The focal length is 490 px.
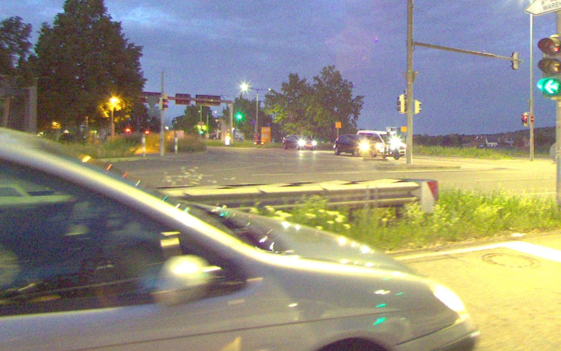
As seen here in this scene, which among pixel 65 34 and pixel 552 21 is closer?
pixel 552 21

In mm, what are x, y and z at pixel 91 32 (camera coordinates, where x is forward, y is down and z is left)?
(40300, -11200, 15079)

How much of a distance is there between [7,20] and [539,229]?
33.7 metres

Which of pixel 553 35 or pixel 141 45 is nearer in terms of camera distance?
pixel 553 35

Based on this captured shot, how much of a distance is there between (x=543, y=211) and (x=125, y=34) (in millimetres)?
39270

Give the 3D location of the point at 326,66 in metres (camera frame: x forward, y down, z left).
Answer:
(69.64, -15.21, -6.74)

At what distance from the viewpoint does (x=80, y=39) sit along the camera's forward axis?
3909 centimetres

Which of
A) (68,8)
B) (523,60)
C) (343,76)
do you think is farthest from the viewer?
(343,76)

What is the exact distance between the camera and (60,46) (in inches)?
1566

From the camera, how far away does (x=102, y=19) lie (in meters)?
42.4

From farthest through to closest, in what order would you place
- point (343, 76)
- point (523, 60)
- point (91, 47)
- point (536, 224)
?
point (343, 76) → point (91, 47) → point (523, 60) → point (536, 224)

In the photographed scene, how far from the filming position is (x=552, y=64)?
28.5 feet

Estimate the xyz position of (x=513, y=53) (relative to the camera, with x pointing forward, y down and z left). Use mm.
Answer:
(26576, -6743, -13518)

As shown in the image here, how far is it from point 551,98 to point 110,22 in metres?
39.4

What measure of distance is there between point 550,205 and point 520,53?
20.1 meters

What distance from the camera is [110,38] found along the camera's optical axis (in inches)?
1613

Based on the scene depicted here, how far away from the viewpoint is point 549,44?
28.4 feet

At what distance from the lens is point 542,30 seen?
9123mm

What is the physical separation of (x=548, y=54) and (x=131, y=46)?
1643 inches

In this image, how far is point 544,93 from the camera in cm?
886

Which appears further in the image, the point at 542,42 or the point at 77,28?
the point at 77,28

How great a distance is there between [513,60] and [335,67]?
45519 millimetres

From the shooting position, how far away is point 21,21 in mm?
31542
